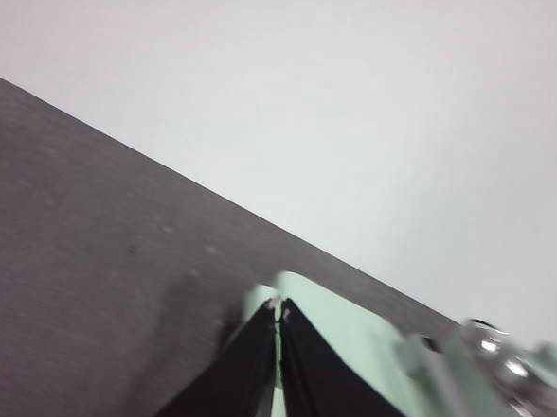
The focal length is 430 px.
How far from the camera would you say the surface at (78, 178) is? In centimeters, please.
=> approximately 55.8cm
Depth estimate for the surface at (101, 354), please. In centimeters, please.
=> approximately 35.5cm
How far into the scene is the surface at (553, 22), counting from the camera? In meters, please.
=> approximately 0.683m
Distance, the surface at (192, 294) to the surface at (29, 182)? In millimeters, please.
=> approximately 226mm
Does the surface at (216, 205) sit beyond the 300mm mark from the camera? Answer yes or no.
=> yes
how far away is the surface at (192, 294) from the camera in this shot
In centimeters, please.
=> approximately 48.8cm
